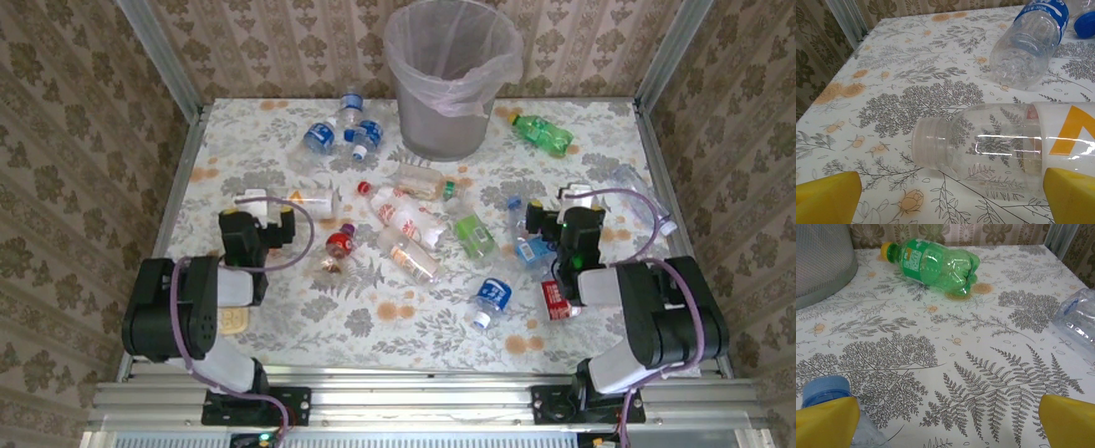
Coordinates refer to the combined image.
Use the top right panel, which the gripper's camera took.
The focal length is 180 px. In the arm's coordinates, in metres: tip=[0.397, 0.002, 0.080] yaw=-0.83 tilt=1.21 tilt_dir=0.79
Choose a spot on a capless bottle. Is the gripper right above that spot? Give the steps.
Capless bottle: at (996, 145)
Going straight down, the gripper lands at: (961, 212)
Offset right in the picture ≈ 0.029 m
Offset up in the picture ≈ 0.024 m
Picture right, in the arm's axes = (cos(yaw), sin(yaw)) = (cos(-0.83), sin(-0.83)) = (0.675, -0.738)
Picture up, in the arm's axes = (-sin(yaw), cos(yaw)) = (0.738, 0.675)
Move = offset right · picture right + offset up · picture up = 0.029 · (0.675, -0.738) + 0.024 · (0.738, 0.675) = (0.037, -0.005) m
New position = tip + move = (0.397, 0.002) + (0.037, -0.005) = (0.434, -0.003) m
Distance to move = √(0.037² + (-0.005)²) = 0.037 m
Lined up (within 0.02 m)? 0.037 ≥ 0.02, so no
